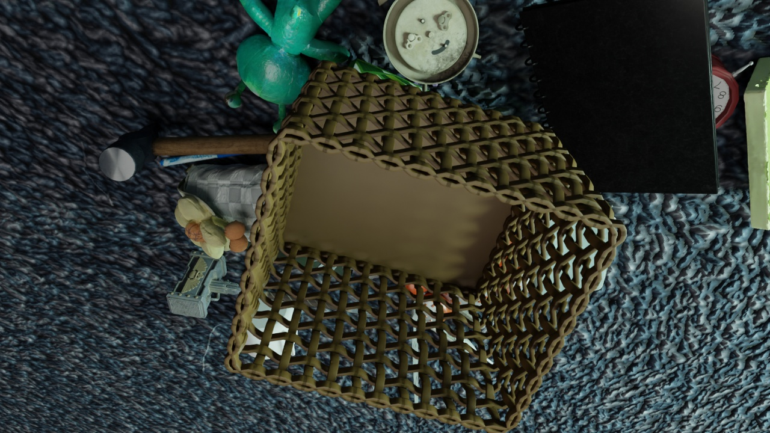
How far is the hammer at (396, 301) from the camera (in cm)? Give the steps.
Edge pixels: (304, 298), (489, 337)
Actual size parallel to the image plane: about 27.3 cm
Size in pixels = sqrt((489 - 304)^2 + (337 - 298)^2) = 189 px
Focal length: about 550 px
Depth = focal length * actual size / size in pixels = 550 * 27.3 / 189 = 79.4 cm
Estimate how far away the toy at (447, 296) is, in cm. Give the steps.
Edge pixels: (406, 288), (505, 261)
Actual size parallel to the image plane: about 13.5 cm
Size in pixels = sqrt((505 - 406)^2 + (288 - 261)^2) = 103 px
Depth = focal length * actual size / size in pixels = 550 * 13.5 / 103 = 72.1 cm
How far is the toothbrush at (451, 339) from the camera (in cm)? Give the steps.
Edge pixels: (412, 361), (493, 362)
Actual size parallel to the image plane: about 13.3 cm
Size in pixels = sqrt((493 - 412)^2 + (362 - 361)^2) = 81 px
Depth = focal length * actual size / size in pixels = 550 * 13.3 / 81 = 90.3 cm
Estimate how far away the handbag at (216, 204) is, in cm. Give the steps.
Edge pixels: (214, 164), (214, 259)
Actual size parallel to the image plane: about 12.0 cm
Size in pixels = 259 - 164 = 95 px
Depth = focal length * actual size / size in pixels = 550 * 12.0 / 95 = 69.5 cm
